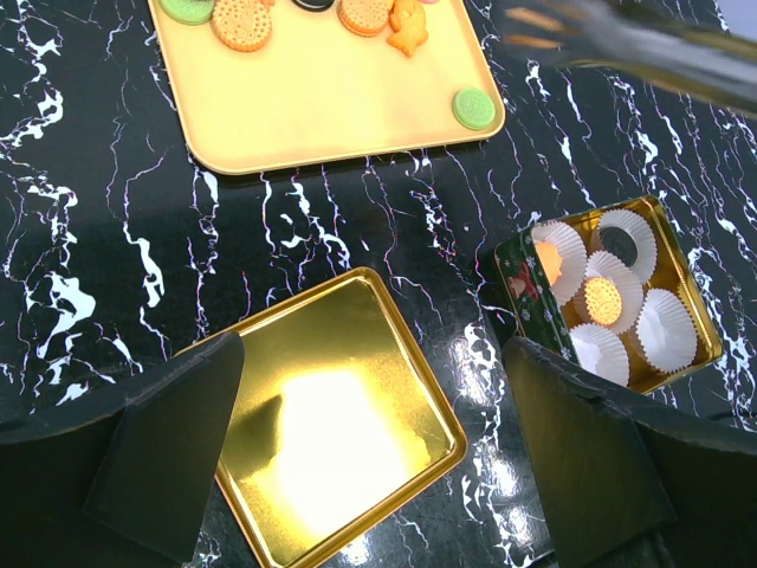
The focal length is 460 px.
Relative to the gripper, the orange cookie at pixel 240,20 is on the left.
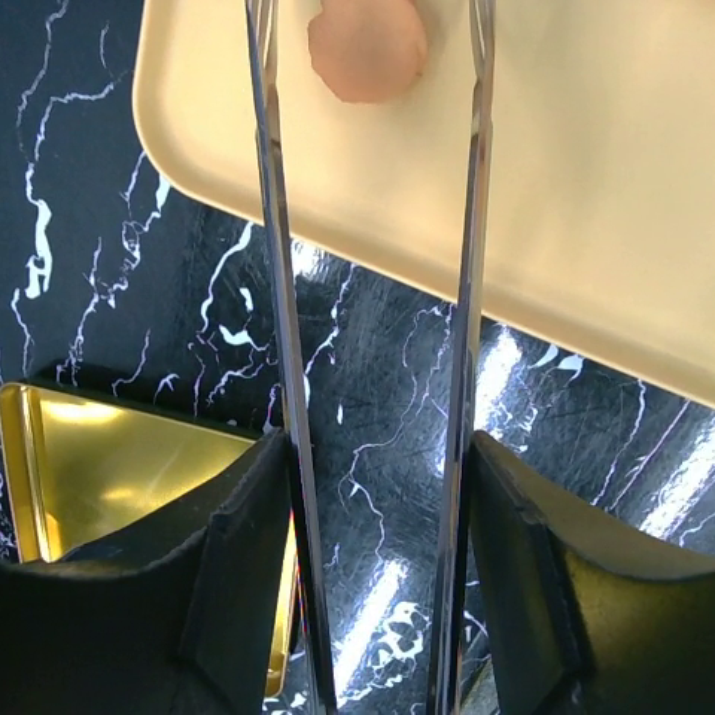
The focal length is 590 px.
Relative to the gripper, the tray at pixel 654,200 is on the right.
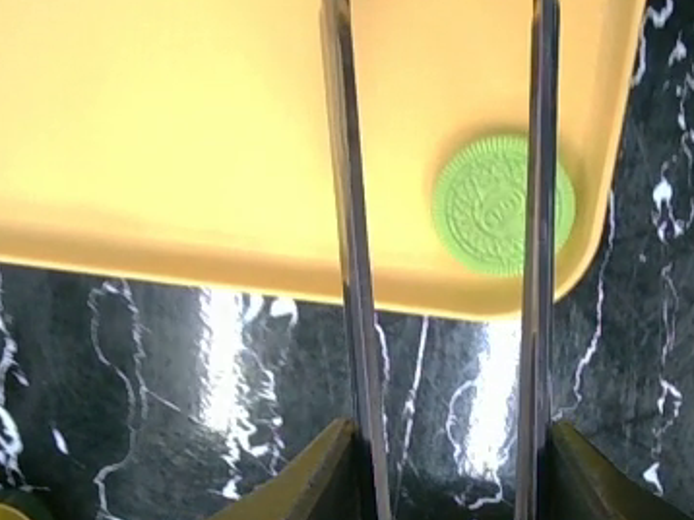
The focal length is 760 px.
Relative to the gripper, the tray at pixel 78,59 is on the left.
